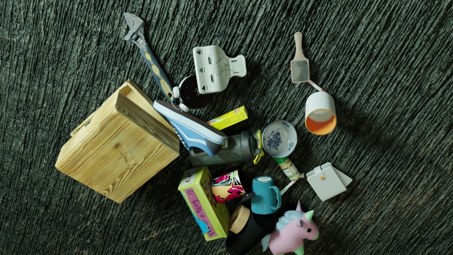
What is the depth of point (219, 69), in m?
0.996
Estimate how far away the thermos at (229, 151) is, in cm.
114.4
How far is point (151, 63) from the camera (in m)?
1.059
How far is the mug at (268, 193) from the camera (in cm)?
119.2
